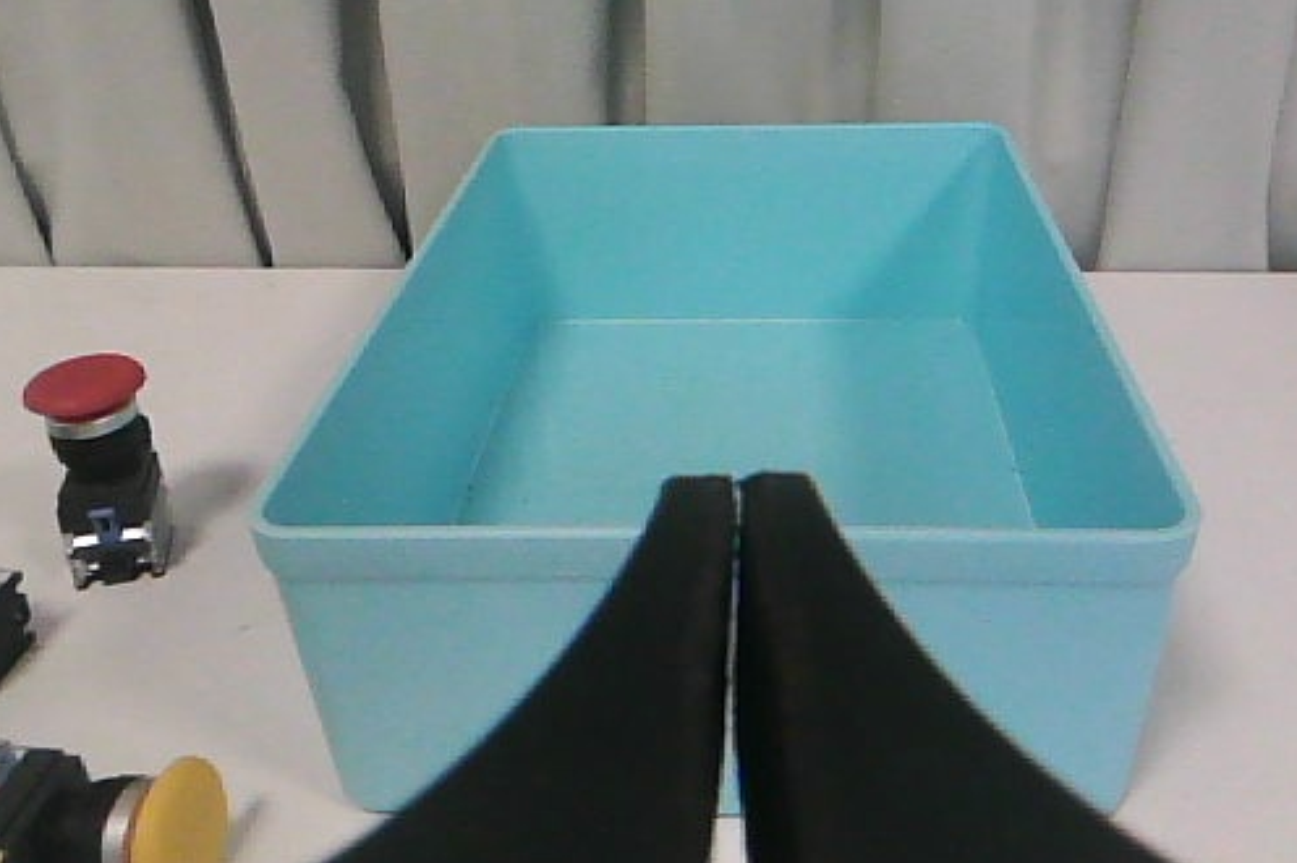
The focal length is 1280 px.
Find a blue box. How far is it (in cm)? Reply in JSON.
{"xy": [631, 307], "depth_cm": 62.0}
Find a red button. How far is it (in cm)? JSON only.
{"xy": [79, 390], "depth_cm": 44.2}
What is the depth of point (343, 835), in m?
0.362
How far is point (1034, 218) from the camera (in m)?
0.499
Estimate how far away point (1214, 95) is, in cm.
61.2
